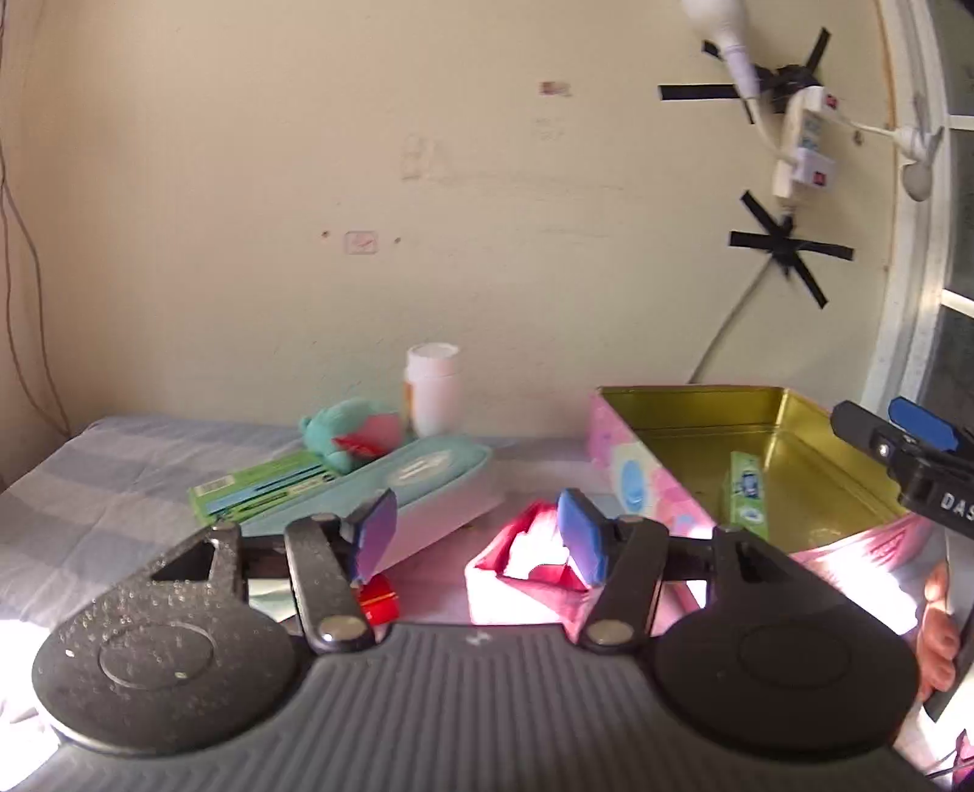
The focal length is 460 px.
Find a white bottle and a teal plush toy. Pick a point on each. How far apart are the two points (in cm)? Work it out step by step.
White bottle: pixel (434, 390), depth ≈ 37.4 cm
Teal plush toy: pixel (350, 436), depth ≈ 36.0 cm
Offset in the image plane ≈ 7.7 cm
Depth offset = 37.4 − 36.0 = 1.4 cm
Distance = √(offset in the image plane² + depth offset²) = √(7.7² + 1.4²) = 7.8 cm
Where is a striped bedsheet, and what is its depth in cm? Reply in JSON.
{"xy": [92, 488], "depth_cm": 34.2}
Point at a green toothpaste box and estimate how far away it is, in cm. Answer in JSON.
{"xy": [746, 494], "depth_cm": 32.4}
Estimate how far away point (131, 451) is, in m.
0.41
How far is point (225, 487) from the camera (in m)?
0.33
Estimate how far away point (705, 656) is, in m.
0.05
